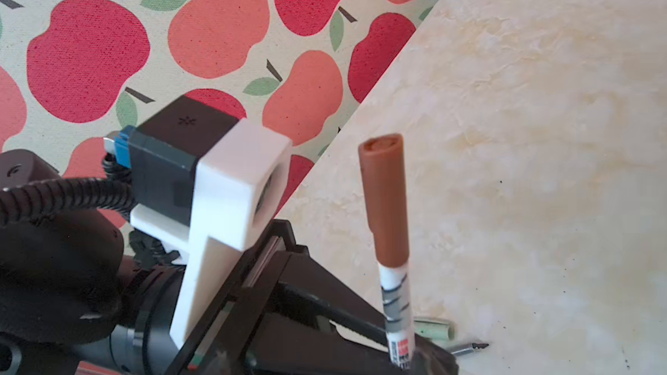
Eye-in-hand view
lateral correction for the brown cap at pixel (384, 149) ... Right.
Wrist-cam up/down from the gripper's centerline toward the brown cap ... Up.
